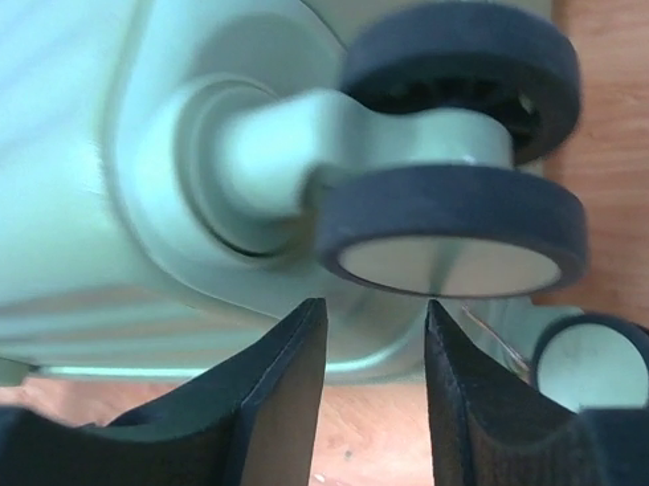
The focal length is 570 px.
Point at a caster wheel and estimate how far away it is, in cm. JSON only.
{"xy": [432, 231], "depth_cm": 9.5}
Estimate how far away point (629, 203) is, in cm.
29.7
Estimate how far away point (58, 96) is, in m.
0.147
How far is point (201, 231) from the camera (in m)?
0.120
